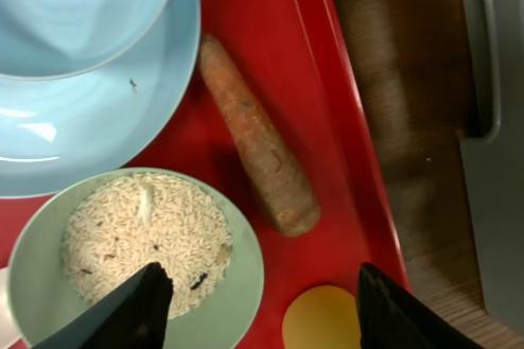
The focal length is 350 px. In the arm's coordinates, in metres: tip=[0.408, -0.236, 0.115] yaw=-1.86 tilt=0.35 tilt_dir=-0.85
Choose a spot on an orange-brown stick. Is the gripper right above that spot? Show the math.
Orange-brown stick: pixel (282, 188)
Spot straight below the gripper: (225, 182)
Gap right in the image: about 0.028 m
Gap up in the image: about 0.003 m
Image right, in the arm's axes = (cos(yaw), sin(yaw)) = (cos(-1.86), sin(-1.86)) = (-0.285, -0.958)
Image up, in the arm's axes = (-sin(yaw), cos(yaw)) = (0.958, -0.285)
Move = gap right * image right + gap up * image up = 0.028 * (-0.285, -0.958) + 0.003 * (0.958, -0.285) = (-0.005, -0.028) m
Target = tip + move = (0.408, -0.236) + (-0.005, -0.028) = (0.403, -0.264) m
Distance to move = sqrt((-0.005)^2 + (-0.028)^2) = 0.028 m
Lined up (within 0.02 m)? 0.028 >= 0.02, so no
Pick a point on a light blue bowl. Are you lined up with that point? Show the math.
Light blue bowl: pixel (25, 21)
Spot straight below the gripper: (225, 182)
Gap right in the image: about -0.101 m
Gap up in the image: about 0.089 m
Image right, in the arm's axes = (cos(yaw), sin(yaw)) = (cos(-1.86), sin(-1.86)) = (-0.285, -0.958)
Image up, in the arm's axes = (-sin(yaw), cos(yaw)) = (0.958, -0.285)
Move = gap right * image right + gap up * image up = -0.101 * (-0.285, -0.958) + 0.089 * (0.958, -0.285) = (0.114, 0.071) m
Target = tip + move = (0.408, -0.236) + (0.114, 0.071) = (0.522, -0.165) m
Distance to move = sqrt(0.114^2 + 0.071^2) = 0.134 m
Lined up (within 0.02 m)? 0.134 >= 0.02, so no
